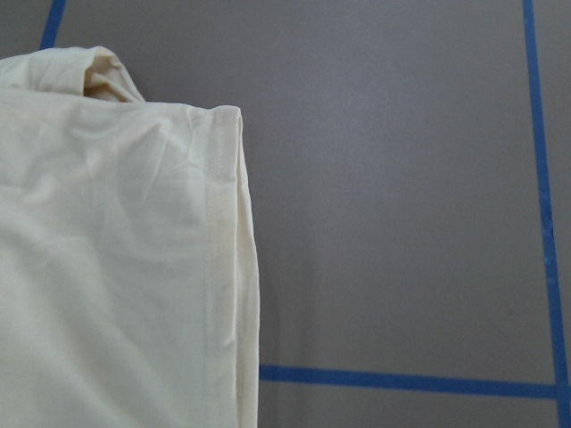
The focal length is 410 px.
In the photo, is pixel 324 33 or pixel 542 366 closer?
pixel 542 366

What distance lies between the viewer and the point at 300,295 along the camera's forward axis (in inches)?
11.19

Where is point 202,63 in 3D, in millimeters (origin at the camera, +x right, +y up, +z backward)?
(-65, 117, -323)

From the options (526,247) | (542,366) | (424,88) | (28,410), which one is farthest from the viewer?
(424,88)

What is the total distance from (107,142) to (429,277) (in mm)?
250

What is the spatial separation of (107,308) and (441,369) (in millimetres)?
225

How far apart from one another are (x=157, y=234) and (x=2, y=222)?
10.0cm

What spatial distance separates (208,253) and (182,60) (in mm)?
156

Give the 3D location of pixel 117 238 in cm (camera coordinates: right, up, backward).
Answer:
(-11.4, -1.7, -27.8)

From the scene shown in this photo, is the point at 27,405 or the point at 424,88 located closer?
the point at 27,405

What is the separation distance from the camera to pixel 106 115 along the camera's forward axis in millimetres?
300

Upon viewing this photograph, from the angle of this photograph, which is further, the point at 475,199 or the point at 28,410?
the point at 475,199

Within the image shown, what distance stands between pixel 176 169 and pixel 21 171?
105mm

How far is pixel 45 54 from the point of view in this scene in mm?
309

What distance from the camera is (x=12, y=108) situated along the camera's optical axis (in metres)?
0.295

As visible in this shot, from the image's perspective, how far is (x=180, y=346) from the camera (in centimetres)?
26.1

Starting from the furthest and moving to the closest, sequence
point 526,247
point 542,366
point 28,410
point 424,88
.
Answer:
point 424,88 → point 526,247 → point 542,366 → point 28,410

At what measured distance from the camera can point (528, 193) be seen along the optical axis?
325 mm

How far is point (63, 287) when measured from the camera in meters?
0.265

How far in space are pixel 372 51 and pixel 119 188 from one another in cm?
22.9

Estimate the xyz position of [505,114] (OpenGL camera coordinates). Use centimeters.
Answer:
(18.2, 8.2, -34.3)

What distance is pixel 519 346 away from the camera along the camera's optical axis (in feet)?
0.958

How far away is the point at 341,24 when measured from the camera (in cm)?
34.9
